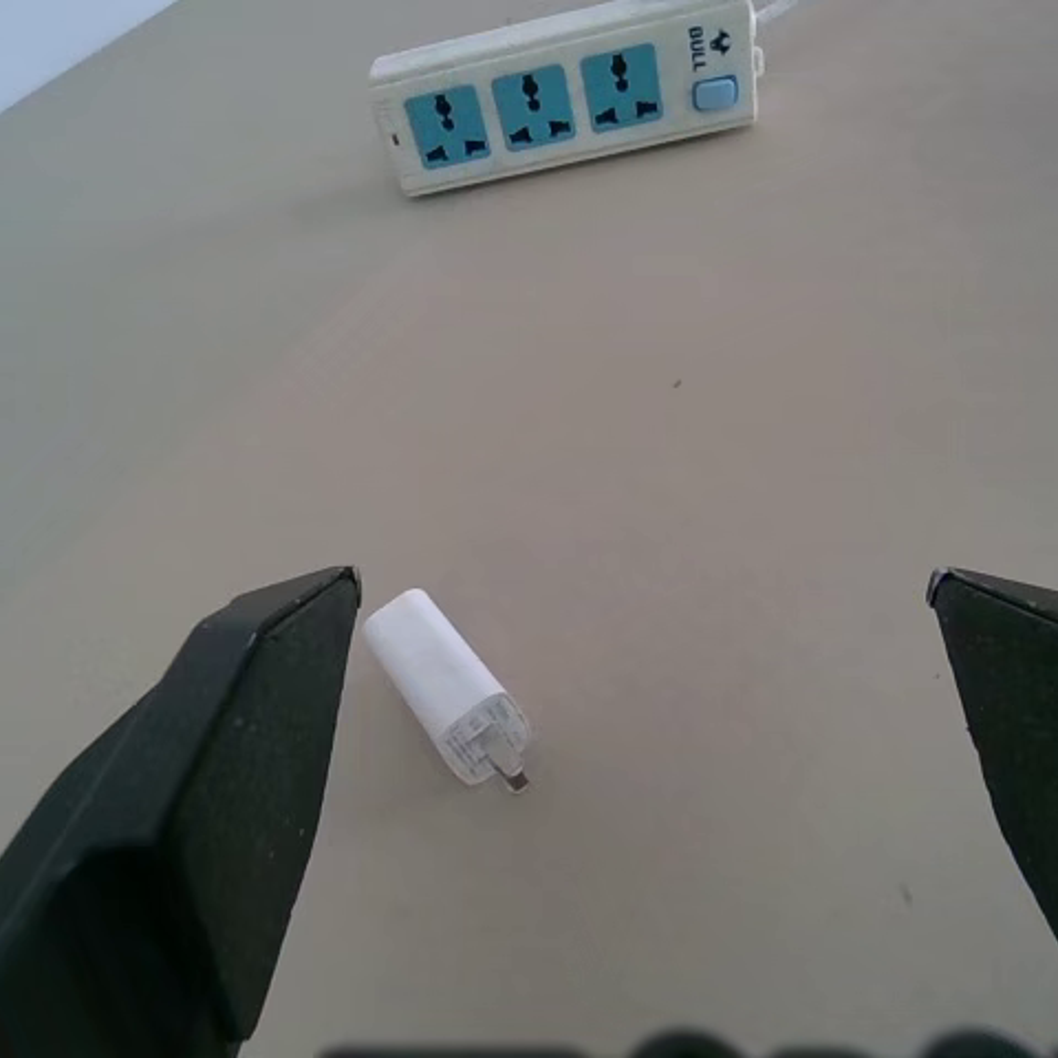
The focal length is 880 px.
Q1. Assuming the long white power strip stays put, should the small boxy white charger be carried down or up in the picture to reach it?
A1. up

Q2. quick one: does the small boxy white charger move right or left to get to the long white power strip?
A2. right

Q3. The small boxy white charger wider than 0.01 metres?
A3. yes

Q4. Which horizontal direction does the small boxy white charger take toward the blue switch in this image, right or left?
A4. right

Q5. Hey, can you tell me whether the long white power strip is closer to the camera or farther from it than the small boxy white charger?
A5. farther

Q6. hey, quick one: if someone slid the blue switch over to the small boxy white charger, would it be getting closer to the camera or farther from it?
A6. closer

